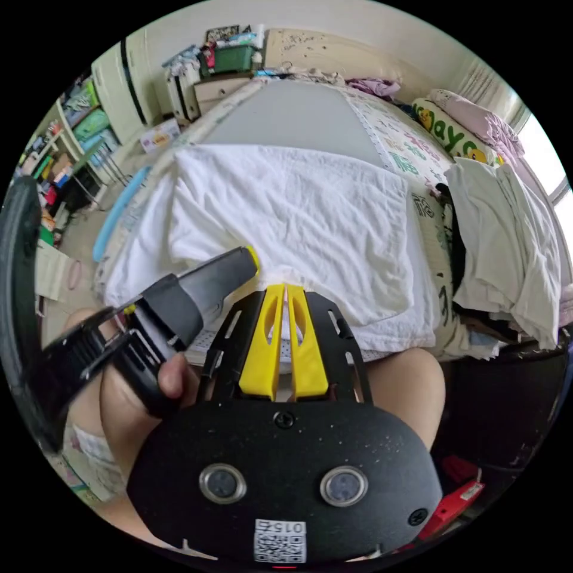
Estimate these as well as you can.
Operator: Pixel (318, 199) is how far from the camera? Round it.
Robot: 10 inches or so.
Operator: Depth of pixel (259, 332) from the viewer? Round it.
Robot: About 3 inches.
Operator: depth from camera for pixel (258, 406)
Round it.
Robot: Close to 2 inches.
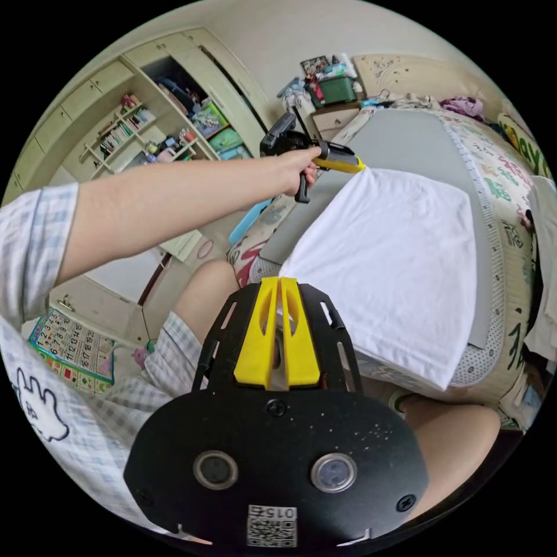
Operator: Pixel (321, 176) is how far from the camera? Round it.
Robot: 17 inches or so.
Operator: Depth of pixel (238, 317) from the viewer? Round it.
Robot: About 3 inches.
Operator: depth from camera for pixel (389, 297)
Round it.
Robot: Close to 8 inches.
